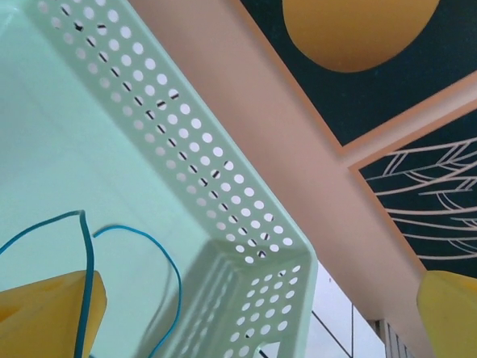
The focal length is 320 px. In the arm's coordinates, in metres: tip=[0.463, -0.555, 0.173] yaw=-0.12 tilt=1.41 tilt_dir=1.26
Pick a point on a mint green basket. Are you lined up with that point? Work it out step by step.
Mint green basket: at (108, 134)
Spot straight below the gripper: below the picture
Error right in the picture ≈ -0.034 m
Error up in the picture ≈ 0.175 m
Picture right, in the arm's axes = (cos(yaw), sin(yaw)) = (cos(-0.12), sin(-0.12)) = (0.993, -0.120)
Picture up, in the arm's axes = (-sin(yaw), cos(yaw)) = (0.120, 0.993)
Move = error right · picture right + error up · picture up = -0.034 · (0.993, -0.120) + 0.175 · (0.120, 0.993) = (-0.013, 0.178) m
New position = tip + move = (0.463, -0.555) + (-0.013, 0.178) = (0.450, -0.377) m
Length of the move = √((-0.013)² + 0.178²) = 0.178 m
Lined up (within 0.02 m)? 0.178 ≥ 0.02, so no
